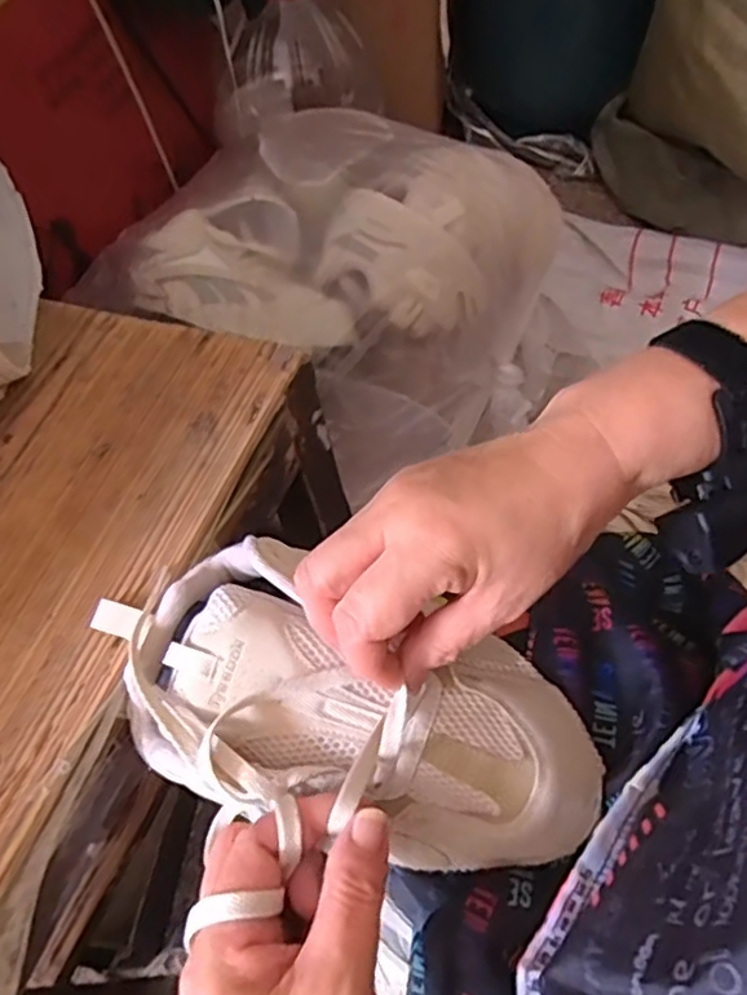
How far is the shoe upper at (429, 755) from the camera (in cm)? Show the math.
Edge pixels: (92, 620), (583, 839)
Physical size ≈ 25.1 cm
Apparent size = √((583 − 92)² + (839 − 620)²) = 538 px
Focal length ≈ 720 px
Distance from the camera = focal length × physical size ÷ apparent size = 720 × 25.1 ÷ 538 = 33.6 cm
